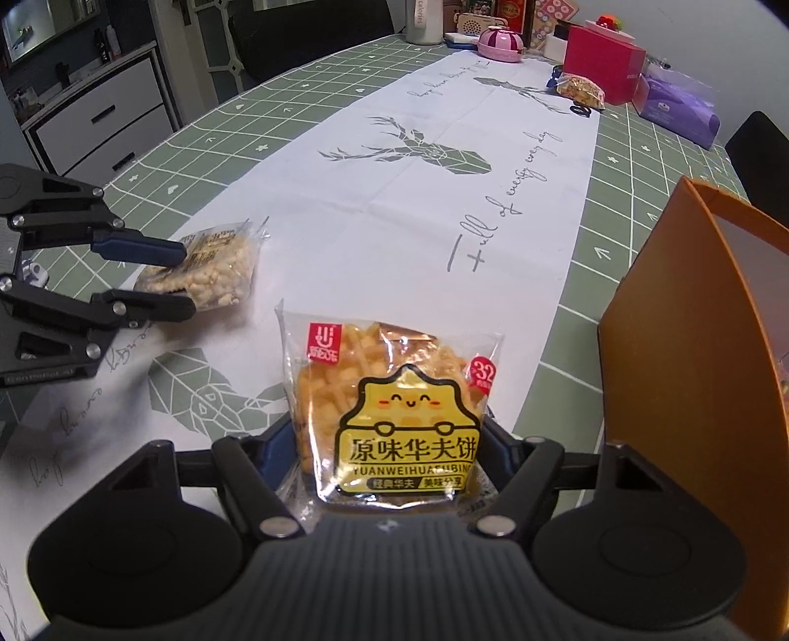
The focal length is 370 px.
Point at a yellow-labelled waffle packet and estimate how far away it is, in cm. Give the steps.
Location: (390, 400)
Edge pixels: (289, 402), (480, 427)
Apparent size = sqrt((480 - 289)^2 + (427 - 402)^2) = 193 px
Physical size: about 7.0 cm
Depth = focal length * physical size / apparent size = 370 * 7.0 / 193 = 13.4 cm
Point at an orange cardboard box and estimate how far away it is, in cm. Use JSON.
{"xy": [691, 375], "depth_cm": 10.4}
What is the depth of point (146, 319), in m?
0.156
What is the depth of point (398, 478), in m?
0.115
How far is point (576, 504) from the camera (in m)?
0.144
